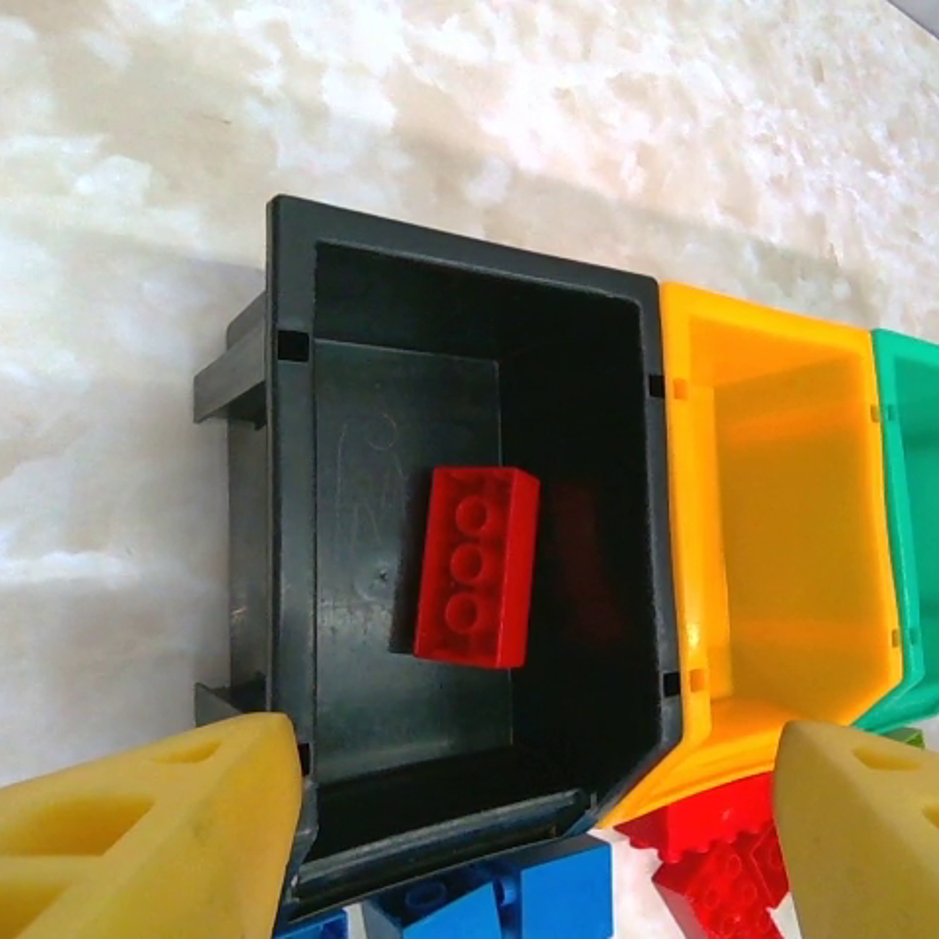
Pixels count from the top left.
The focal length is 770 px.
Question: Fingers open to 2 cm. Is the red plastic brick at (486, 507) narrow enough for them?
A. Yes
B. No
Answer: B. No

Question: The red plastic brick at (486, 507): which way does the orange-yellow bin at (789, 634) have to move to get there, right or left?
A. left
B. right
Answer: A. left

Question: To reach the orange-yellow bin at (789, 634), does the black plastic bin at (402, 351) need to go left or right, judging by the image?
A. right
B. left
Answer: A. right

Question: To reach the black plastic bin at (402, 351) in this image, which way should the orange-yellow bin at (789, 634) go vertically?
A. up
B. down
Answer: A. up

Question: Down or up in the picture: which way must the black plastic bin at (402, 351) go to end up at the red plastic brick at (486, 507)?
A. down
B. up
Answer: A. down

